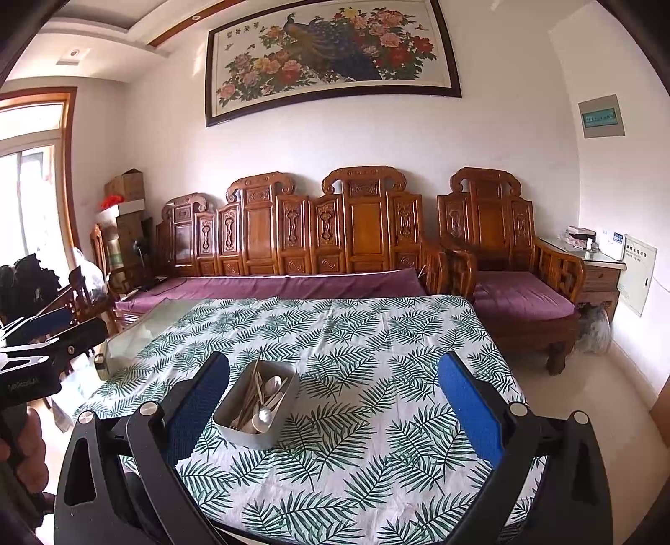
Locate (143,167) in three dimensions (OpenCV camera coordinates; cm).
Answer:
(-175.0, -106.3, 172.6)

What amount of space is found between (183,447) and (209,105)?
217.1 centimetres

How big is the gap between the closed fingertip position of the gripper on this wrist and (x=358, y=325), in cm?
67.0

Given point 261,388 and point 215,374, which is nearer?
point 215,374

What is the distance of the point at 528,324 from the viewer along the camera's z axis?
900mm

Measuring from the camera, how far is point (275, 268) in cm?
168.0

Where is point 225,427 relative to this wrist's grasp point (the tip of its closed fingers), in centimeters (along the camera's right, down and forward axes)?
(-19.5, 22.1, 25.1)

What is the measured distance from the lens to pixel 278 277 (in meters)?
1.600

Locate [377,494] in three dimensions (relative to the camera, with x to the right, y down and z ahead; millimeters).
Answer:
(68, 327, 296)

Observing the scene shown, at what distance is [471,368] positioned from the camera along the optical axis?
0.540m

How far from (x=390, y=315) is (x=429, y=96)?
1427mm

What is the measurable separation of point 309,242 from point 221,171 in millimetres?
879

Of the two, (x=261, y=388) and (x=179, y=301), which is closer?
(x=261, y=388)

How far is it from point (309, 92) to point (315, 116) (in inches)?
7.44

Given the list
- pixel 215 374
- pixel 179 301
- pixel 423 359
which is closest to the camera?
pixel 215 374

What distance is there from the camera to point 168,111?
1.519 meters

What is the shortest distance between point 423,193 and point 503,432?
1634 millimetres

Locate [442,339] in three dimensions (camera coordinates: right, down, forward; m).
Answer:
(0.309, 0.160, 0.672)

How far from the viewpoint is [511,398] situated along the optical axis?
0.422 metres

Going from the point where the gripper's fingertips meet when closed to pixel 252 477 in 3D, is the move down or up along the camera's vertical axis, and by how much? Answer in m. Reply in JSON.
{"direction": "down", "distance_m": 0.293}

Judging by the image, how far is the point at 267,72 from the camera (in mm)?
1319

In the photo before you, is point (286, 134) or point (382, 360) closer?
point (382, 360)

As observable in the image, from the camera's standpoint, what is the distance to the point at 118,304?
1.365 meters

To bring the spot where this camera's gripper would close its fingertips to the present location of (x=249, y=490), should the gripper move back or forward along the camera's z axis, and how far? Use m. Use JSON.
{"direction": "forward", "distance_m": 0.175}

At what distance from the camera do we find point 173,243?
71.76 inches

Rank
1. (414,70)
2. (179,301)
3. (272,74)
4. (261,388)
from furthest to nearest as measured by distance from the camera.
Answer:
(272,74)
(414,70)
(179,301)
(261,388)

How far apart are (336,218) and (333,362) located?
1.112m
